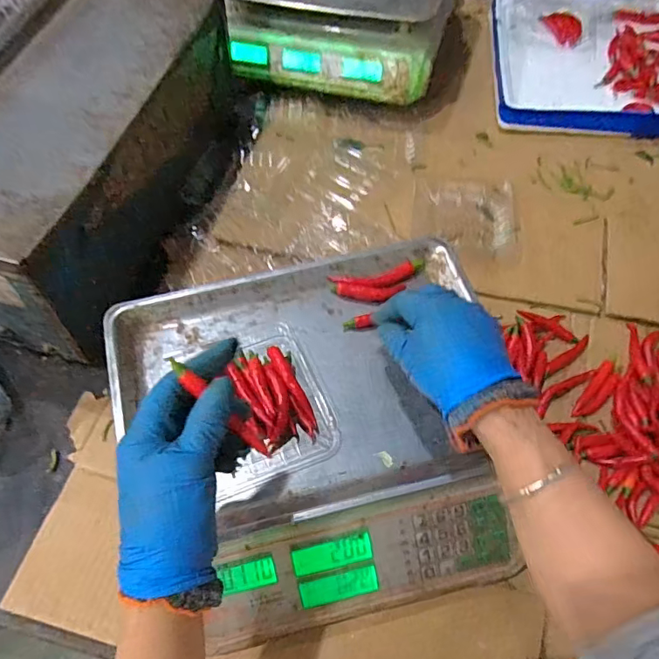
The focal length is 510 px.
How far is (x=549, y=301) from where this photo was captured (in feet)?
2.097

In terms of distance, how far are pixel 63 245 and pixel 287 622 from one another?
40.5 cm

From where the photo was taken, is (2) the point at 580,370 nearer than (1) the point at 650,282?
Yes

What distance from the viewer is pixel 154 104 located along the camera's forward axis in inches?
24.41

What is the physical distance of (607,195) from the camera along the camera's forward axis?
0.738 m

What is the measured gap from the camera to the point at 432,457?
1.345ft

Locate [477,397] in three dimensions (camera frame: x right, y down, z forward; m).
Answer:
(0.097, 0.049, 0.340)

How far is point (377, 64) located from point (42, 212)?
1.688 feet

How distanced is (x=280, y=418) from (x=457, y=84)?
66.9 centimetres

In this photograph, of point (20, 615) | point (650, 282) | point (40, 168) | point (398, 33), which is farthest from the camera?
point (398, 33)

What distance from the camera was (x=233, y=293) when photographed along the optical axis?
500 mm

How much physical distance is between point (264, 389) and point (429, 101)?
1.967 feet

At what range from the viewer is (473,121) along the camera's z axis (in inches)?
32.95

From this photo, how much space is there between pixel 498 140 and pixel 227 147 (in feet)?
1.273

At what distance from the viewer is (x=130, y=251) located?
0.609m

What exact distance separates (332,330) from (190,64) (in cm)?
39.9

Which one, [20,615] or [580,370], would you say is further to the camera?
[580,370]

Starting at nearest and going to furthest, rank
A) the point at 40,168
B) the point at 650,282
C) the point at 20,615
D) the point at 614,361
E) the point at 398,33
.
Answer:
1. the point at 20,615
2. the point at 40,168
3. the point at 614,361
4. the point at 650,282
5. the point at 398,33

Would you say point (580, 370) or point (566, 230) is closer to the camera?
point (580, 370)

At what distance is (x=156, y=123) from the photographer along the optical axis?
629mm

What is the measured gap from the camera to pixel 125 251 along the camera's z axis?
1.965 ft

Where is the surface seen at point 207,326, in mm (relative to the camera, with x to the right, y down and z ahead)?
(-118, 3, 489)

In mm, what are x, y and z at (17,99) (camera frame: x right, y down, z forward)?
(-338, -236, 592)
